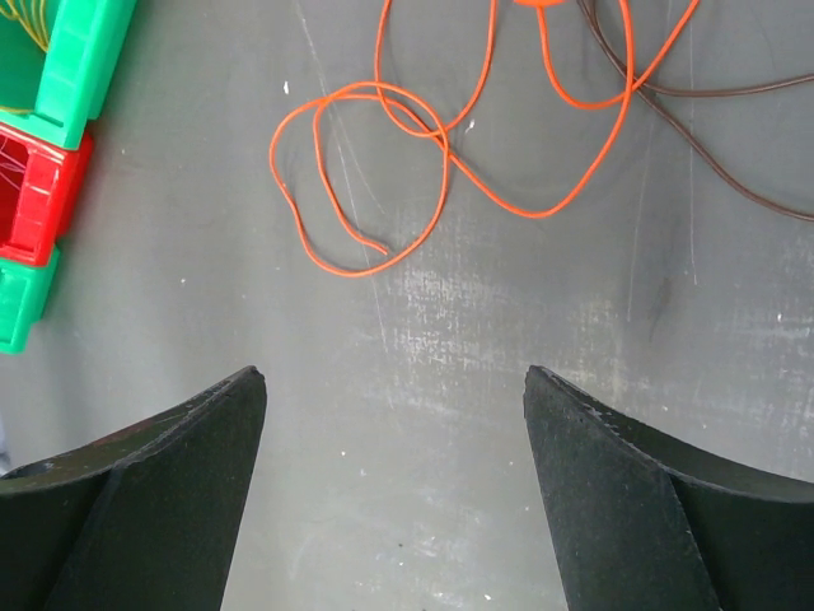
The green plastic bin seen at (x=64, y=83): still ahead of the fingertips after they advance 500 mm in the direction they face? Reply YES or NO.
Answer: NO
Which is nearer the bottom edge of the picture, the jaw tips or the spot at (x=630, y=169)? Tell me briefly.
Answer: The jaw tips are closer to the bottom edge than the spot at (x=630, y=169).
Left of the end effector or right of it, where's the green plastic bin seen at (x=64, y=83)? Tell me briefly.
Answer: The green plastic bin seen at (x=64, y=83) is positioned to the gripper's left.
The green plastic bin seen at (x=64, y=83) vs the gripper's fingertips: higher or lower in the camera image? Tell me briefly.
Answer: In the camera image, the green plastic bin seen at (x=64, y=83) appears higher than the gripper's fingertips.
